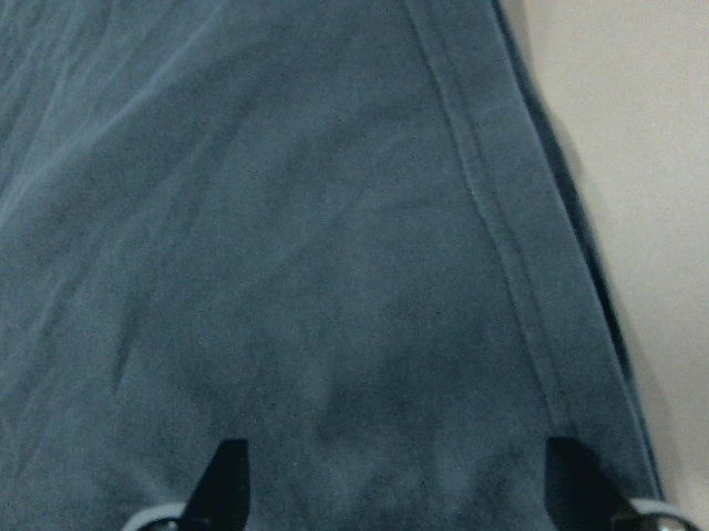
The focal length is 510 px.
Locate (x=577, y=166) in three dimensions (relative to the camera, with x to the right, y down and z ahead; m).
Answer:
(0.065, -0.029, 0.151)

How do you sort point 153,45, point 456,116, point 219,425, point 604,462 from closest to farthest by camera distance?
point 604,462
point 456,116
point 219,425
point 153,45

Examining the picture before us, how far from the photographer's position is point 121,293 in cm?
20.2

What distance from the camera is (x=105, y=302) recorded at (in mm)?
205

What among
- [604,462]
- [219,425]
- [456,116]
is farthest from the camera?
[219,425]

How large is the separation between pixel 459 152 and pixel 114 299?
14.4 cm

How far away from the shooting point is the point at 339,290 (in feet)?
0.564

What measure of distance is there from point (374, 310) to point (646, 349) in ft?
0.257

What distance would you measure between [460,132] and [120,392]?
0.161 metres

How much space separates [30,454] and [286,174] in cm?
16.4

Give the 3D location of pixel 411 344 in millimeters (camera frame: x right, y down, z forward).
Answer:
(17, 25, 161)

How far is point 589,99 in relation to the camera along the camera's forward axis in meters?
0.151

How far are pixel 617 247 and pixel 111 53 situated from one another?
210 mm

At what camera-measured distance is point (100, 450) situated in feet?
0.664

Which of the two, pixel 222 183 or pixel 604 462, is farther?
pixel 222 183

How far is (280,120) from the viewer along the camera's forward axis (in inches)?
7.15

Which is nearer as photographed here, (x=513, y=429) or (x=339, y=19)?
(x=513, y=429)

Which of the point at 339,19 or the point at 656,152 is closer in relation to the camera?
the point at 656,152

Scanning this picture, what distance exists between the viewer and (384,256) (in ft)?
0.550

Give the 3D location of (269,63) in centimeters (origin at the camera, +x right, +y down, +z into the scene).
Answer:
(-3.1, -7.1, 18.2)

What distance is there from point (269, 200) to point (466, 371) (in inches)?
3.51

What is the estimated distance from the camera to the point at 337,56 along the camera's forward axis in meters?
0.175

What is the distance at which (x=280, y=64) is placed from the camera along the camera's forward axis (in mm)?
181
